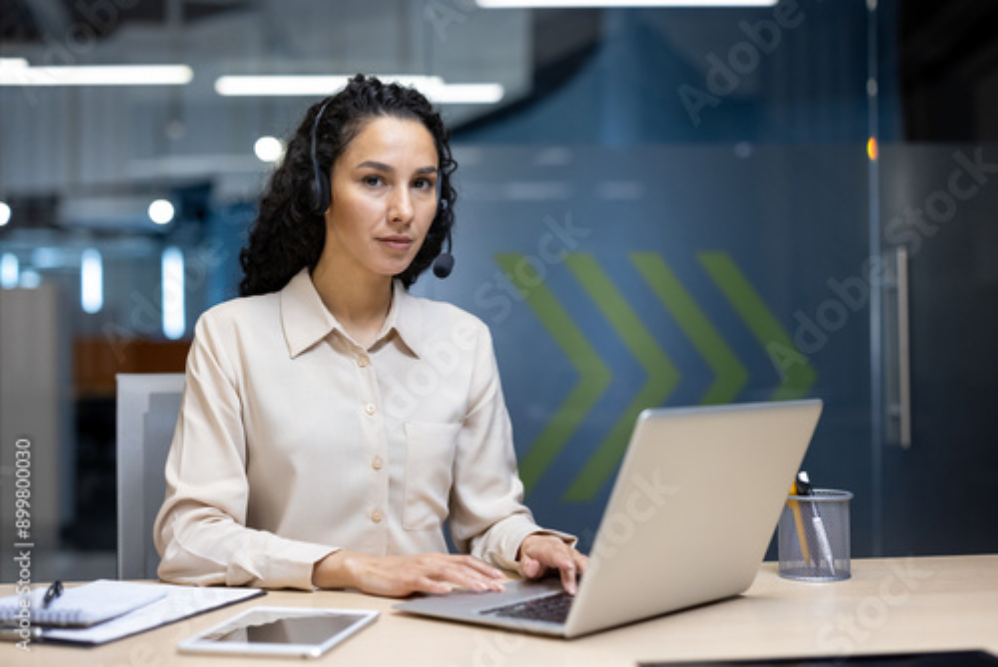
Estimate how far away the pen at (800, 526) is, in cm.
153.8
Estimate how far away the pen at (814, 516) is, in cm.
152.5
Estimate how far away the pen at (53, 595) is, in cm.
126.7
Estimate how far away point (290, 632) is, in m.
1.191
